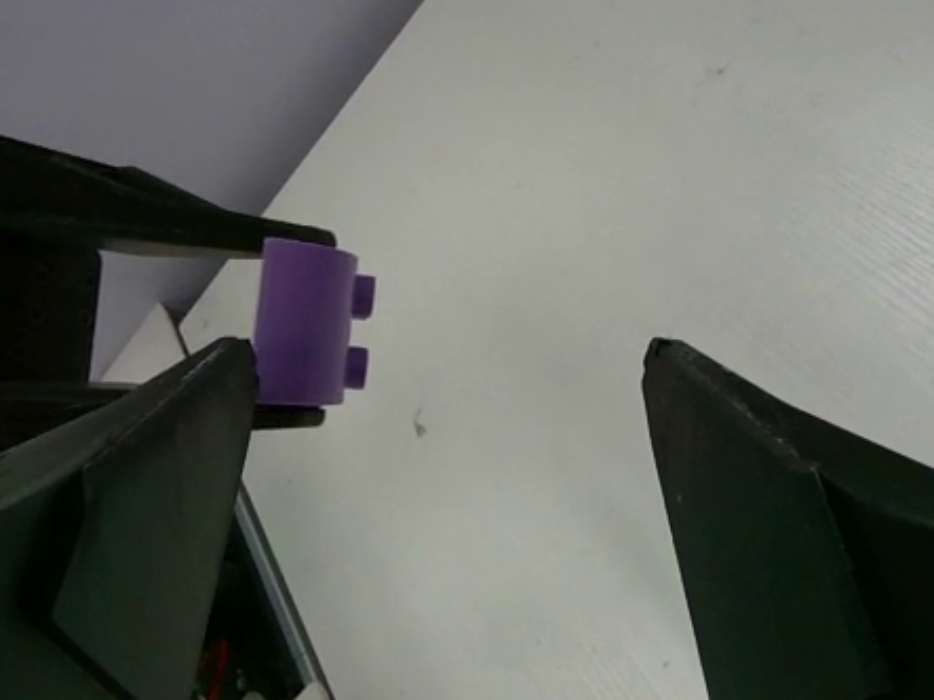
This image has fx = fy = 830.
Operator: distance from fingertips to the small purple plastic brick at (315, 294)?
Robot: It measures 0.031 m.
